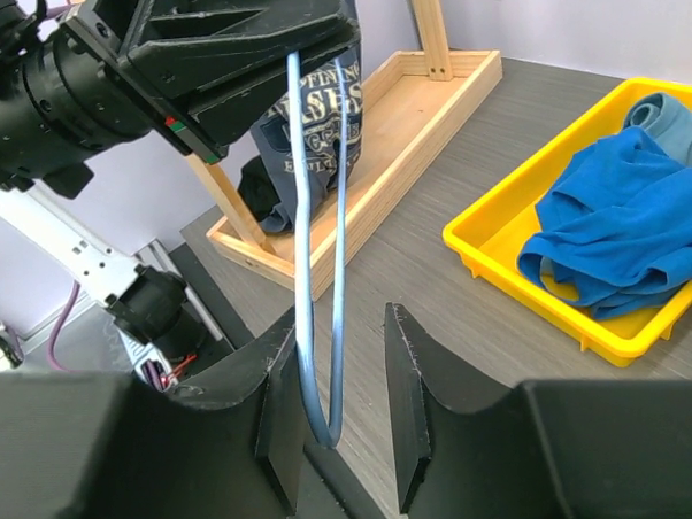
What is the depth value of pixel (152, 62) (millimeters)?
169 mm
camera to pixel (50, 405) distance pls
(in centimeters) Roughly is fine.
3 cm
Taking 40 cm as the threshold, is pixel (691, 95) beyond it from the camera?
yes
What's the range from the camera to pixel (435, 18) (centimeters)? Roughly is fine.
80 cm
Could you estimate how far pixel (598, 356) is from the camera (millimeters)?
439 mm
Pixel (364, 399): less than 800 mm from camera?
yes
